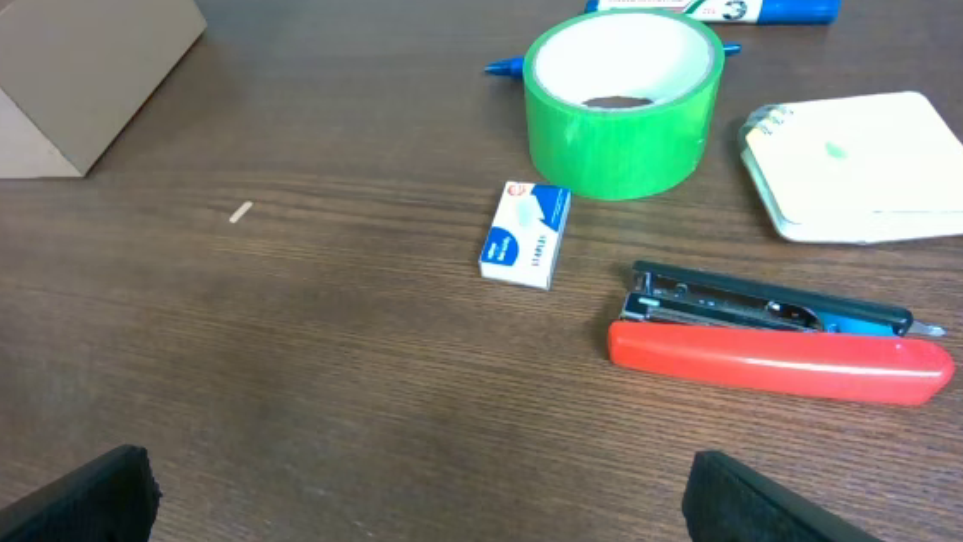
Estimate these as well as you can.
Query: How wide does the hand have to open to take the tape roll near (619, 153)? Report lengths in mm. Return JSON.
Result: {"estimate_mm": 82}
